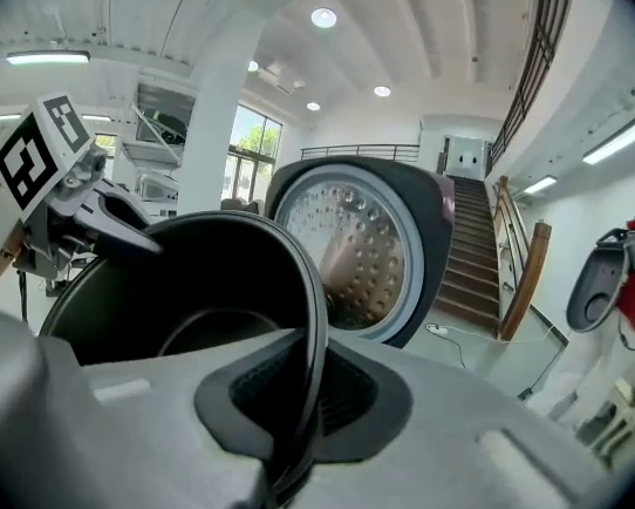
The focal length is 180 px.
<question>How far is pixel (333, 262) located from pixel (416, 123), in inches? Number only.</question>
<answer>265.1</answer>
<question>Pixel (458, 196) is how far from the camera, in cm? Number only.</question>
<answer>350.8</answer>
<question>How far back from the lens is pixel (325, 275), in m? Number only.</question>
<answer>0.243</answer>
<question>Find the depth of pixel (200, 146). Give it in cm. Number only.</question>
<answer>85.6</answer>
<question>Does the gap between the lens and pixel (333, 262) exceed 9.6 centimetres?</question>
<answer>yes</answer>
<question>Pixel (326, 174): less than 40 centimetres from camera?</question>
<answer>yes</answer>
